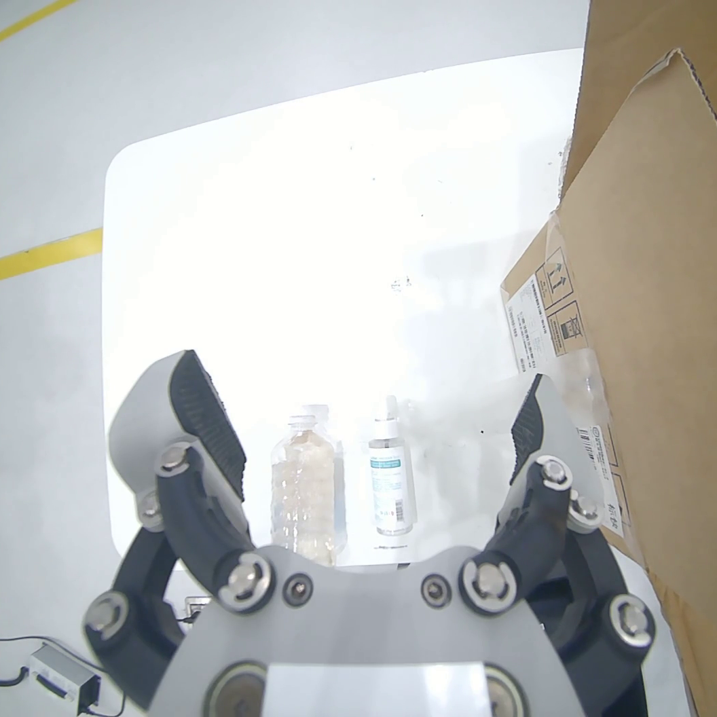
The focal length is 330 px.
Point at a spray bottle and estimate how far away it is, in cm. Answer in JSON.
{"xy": [391, 474], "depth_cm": 32.8}
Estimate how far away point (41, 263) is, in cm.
118.2
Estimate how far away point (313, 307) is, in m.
0.394
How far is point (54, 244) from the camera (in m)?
1.183
